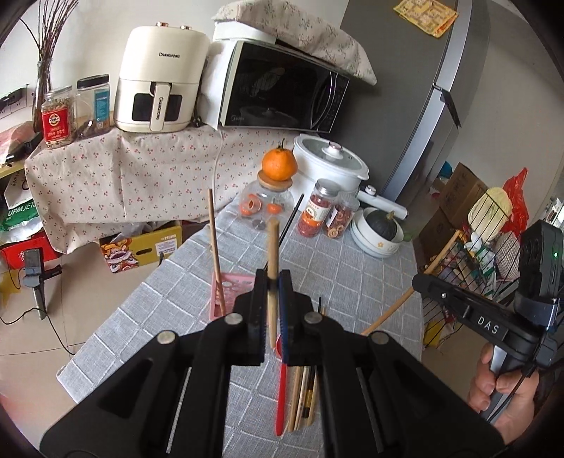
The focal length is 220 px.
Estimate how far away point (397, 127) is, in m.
0.704
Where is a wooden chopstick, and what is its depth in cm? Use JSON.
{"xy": [218, 285], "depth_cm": 28.8}
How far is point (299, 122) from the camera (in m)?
0.681
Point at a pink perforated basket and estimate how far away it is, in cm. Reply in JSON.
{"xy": [235, 283], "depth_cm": 31.2}
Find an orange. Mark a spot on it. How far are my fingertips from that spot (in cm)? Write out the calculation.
Where the fingertips would meet: at (271, 278), depth ≈ 13.1 cm
Orange: at (279, 161), depth ≈ 44.7 cm
Forward = object depth − fingertip depth = 44.7 − 13.1 = 31.6 cm
Right of the fingertips ≈ 1.4 cm
Down from the fingertips ≈ -16.3 cm
Straight-line distance = √(forward² + right² + down²) = √(31.6² + 1.4² + (-16.3)²) = 35.6 cm
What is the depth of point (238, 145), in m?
0.636
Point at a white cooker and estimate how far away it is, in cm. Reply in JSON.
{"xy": [320, 158], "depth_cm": 52.9}
